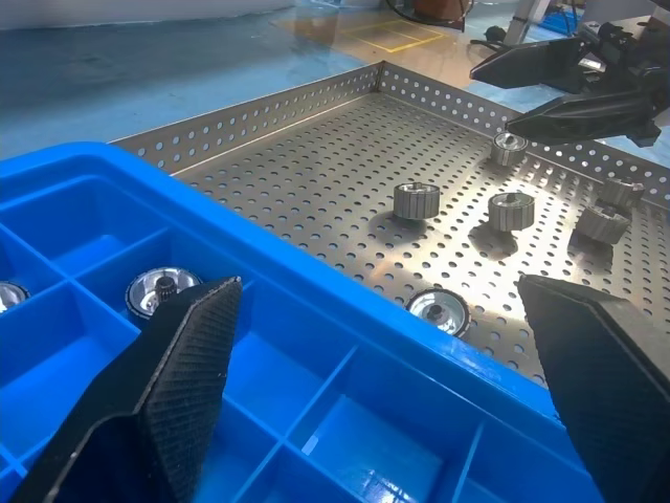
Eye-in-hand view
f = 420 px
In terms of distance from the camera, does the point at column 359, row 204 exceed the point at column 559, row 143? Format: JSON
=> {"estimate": true}
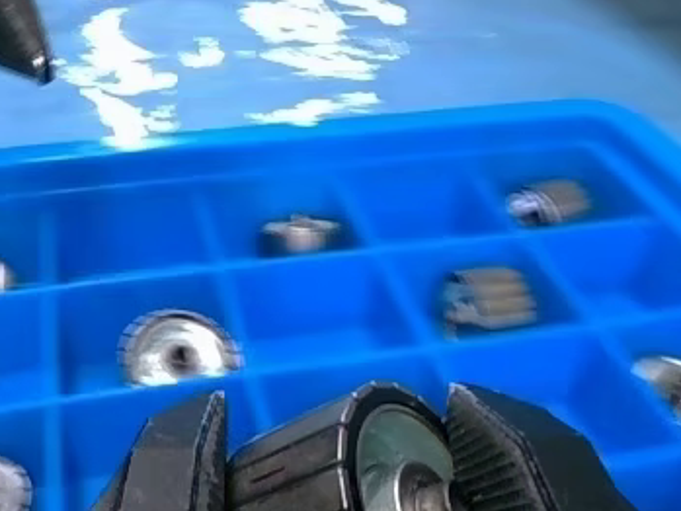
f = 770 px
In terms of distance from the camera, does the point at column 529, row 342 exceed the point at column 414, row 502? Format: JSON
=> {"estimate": true}
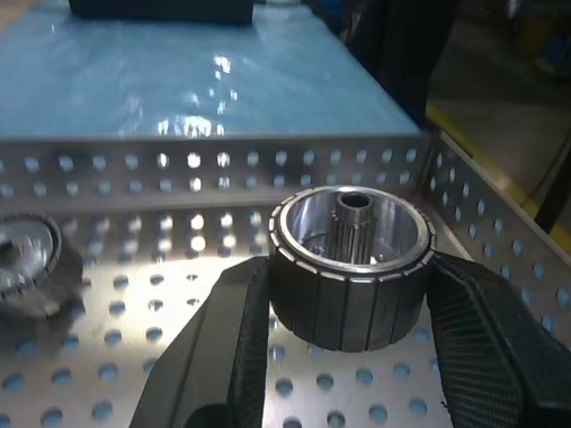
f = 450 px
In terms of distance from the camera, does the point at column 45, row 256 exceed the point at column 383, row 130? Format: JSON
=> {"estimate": false}
